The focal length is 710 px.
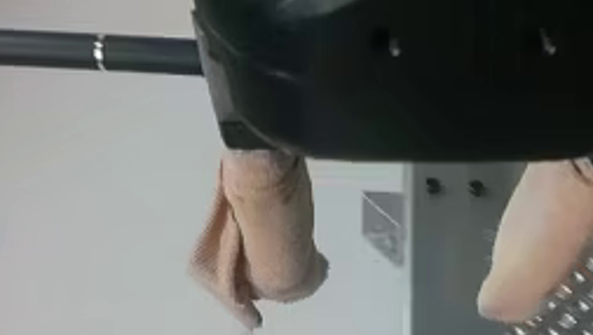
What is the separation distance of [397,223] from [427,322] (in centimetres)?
9.0

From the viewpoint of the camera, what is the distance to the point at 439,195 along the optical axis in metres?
0.471

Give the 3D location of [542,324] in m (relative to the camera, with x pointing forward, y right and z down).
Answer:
(0.407, 0.146, 0.093)

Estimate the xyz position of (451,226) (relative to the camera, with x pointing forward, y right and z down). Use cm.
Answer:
(45.5, 10.0, 3.8)

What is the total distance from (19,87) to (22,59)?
1013 millimetres

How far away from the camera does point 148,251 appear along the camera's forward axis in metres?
1.298

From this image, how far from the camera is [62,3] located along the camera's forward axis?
1646 mm

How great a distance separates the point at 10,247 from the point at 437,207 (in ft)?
3.511

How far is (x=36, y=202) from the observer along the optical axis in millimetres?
1394

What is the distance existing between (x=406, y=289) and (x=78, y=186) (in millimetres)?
1087

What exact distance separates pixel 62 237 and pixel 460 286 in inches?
41.41

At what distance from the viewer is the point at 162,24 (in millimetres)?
1599

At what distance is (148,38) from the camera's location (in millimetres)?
623

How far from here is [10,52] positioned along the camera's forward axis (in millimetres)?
627

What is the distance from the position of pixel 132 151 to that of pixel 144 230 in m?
0.194

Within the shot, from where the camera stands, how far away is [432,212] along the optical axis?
463 millimetres

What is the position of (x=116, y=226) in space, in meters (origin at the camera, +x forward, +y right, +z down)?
(1.341, -0.328, 0.109)

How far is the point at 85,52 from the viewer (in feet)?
2.027
